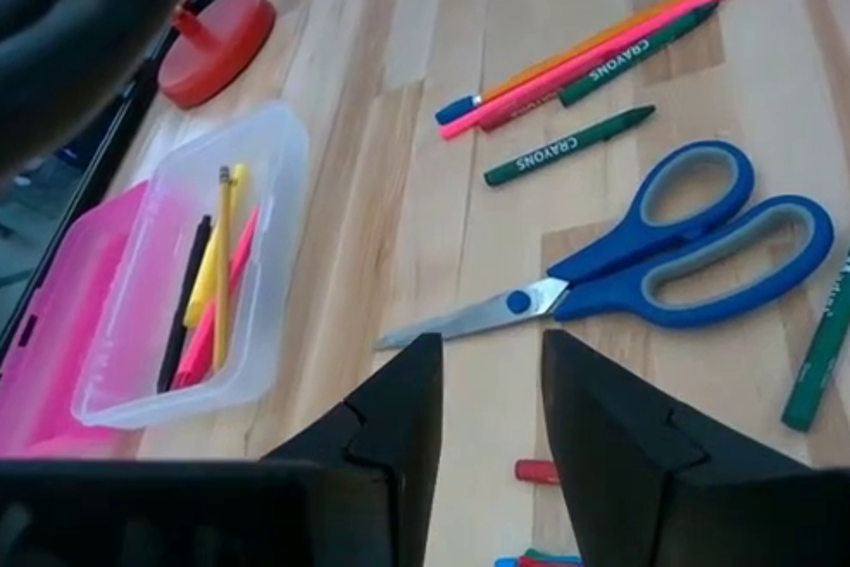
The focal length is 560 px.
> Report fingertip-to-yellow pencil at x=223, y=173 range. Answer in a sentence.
The yellow pencil at x=223, y=173 lies roughly 0.363 metres from the fingertips.
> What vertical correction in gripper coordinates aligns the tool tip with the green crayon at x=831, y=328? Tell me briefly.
Shift 0.025 metres down.
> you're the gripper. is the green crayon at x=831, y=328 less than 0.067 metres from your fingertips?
Nope.
